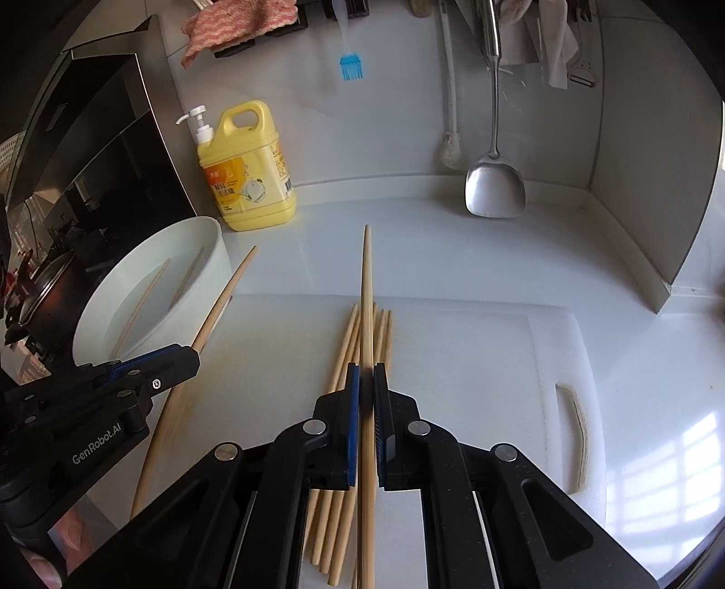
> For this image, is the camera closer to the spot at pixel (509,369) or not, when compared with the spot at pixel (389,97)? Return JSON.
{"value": true}
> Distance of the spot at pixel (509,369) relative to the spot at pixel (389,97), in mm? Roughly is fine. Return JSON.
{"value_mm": 405}
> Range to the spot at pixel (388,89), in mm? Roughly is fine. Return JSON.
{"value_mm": 326}
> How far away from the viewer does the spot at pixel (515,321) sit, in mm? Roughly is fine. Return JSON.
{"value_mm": 238}
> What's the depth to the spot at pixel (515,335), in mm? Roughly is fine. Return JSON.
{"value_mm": 229}
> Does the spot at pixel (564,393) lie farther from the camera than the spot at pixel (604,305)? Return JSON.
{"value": false}
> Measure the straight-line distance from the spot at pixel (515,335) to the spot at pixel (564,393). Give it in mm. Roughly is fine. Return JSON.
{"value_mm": 71}
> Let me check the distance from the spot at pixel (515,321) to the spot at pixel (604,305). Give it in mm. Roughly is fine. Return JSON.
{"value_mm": 144}
